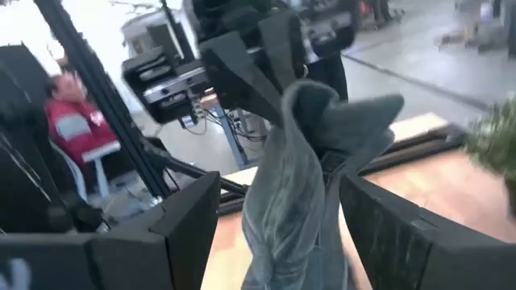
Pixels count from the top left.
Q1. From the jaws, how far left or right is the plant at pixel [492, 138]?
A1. Right 0.32 m

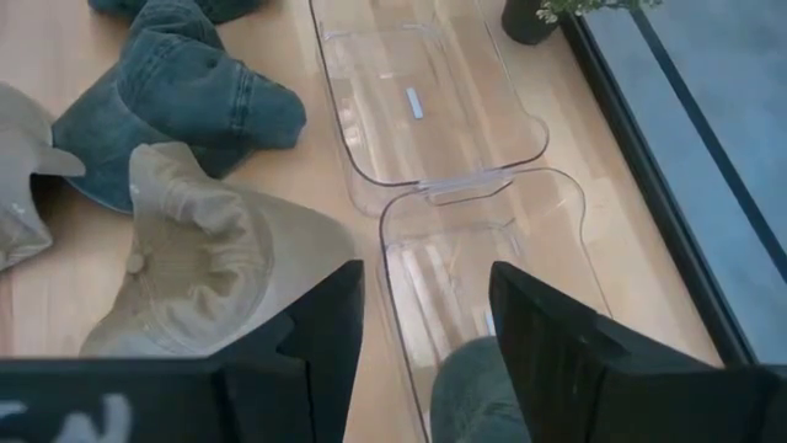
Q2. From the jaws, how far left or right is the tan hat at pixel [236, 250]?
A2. Left 0.13 m

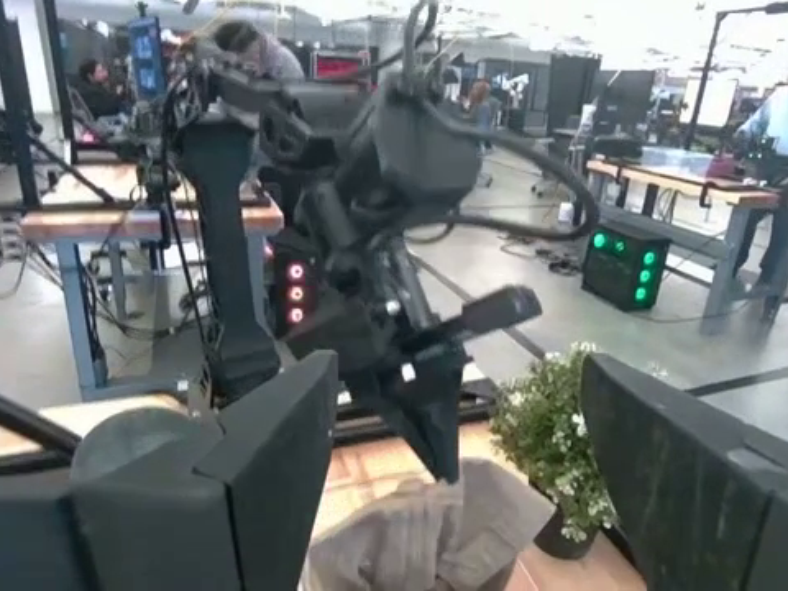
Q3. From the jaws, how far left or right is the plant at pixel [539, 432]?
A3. Right 0.11 m

